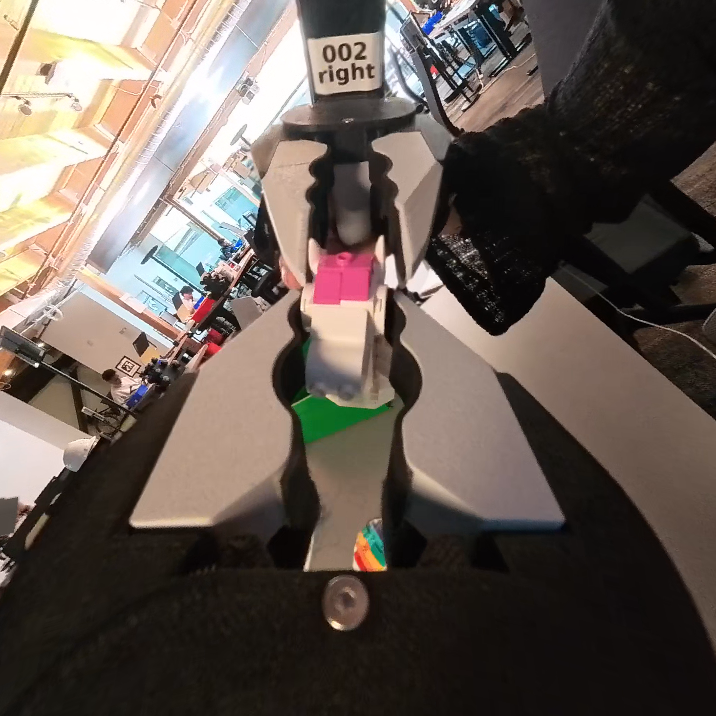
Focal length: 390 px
Is the spot at [10, 127] less than 2 m away from where the picture was taken?
No.
By what amount is the spot at [407, 54] deeper than the spot at [664, 531] in meters? A rough figure will do.
3.44 m.
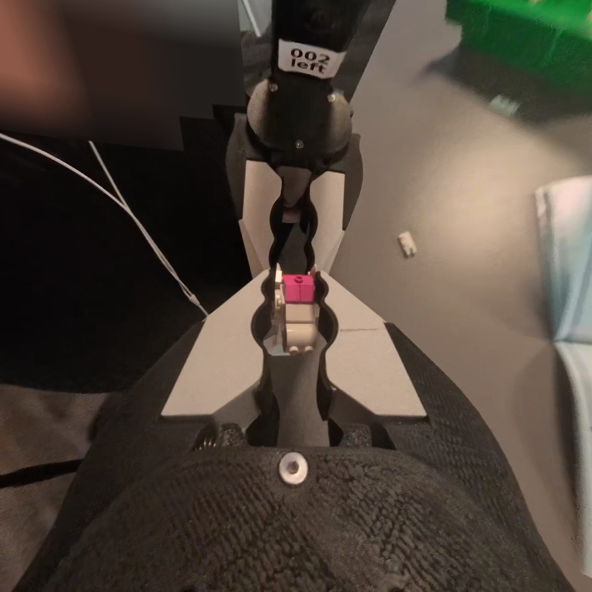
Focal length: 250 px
Is the spot at [79, 219] less than 0.3 m away from where the picture was taken?
Yes.
